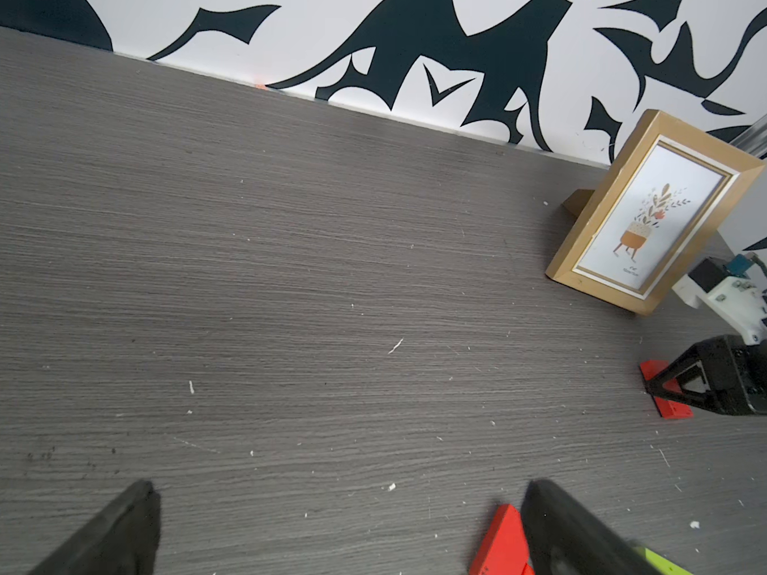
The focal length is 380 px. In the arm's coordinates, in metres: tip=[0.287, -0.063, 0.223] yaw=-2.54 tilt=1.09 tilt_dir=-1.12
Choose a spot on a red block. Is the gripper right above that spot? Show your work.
Red block: at (500, 561)
Spot straight below the gripper: (249, 542)
Error right in the image ≈ 0.188 m
Error up in the image ≈ -0.010 m
Image right, in the arm's axes = (cos(yaw), sin(yaw)) = (cos(-2.54), sin(-2.54)) = (-0.824, -0.566)
Image up, in the arm's axes = (-sin(yaw), cos(yaw)) = (0.566, -0.824)
Move = error right · image right + error up · image up = 0.188 · (-0.824, -0.566) + (-0.010) · (0.566, -0.824) = (-0.161, -0.098) m
Target = tip + move = (0.287, -0.063) + (-0.161, -0.098) = (0.126, -0.161) m
Distance to move = √((-0.161)² + (-0.098)²) = 0.188 m
Lined up (within 0.02 m)? 0.188 ≥ 0.02, so no
